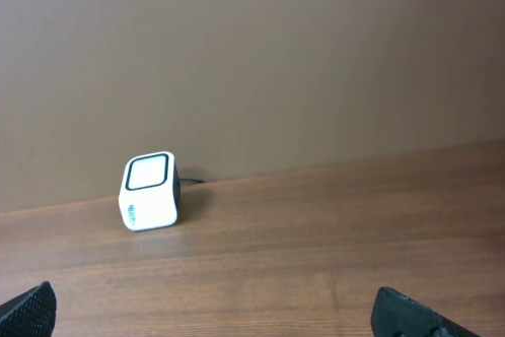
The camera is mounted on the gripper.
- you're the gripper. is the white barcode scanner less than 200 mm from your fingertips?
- no
